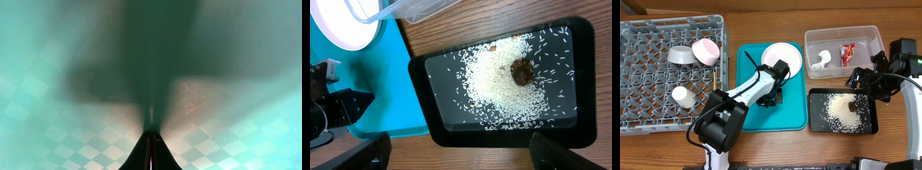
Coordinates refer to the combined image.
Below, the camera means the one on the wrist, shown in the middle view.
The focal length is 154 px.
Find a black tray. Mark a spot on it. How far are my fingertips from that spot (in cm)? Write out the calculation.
Where the fingertips would meet: pixel (459, 140), depth ~ 9.5 cm
Black tray: pixel (432, 127), depth ~ 31.2 cm
Ahead = object depth - fingertip depth = 31.2 - 9.5 = 21.7 cm
Right of the fingertips ~ -5.5 cm
Down from the fingertips ~ 5.4 cm
Distance = sqrt(ahead**2 + right**2 + down**2) = sqrt(21.7**2 + (-5.5)**2 + 5.4**2) = 23.0 cm
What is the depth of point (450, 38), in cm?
27.4
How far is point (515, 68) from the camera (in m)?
0.236
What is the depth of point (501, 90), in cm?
26.9
